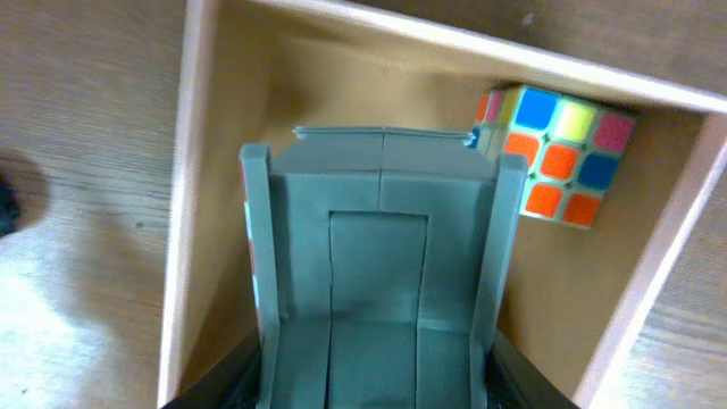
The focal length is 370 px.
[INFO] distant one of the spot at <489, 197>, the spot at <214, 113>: the spot at <214, 113>
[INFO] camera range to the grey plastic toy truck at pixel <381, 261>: 0.073 m
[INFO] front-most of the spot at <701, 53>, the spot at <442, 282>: the spot at <442, 282>
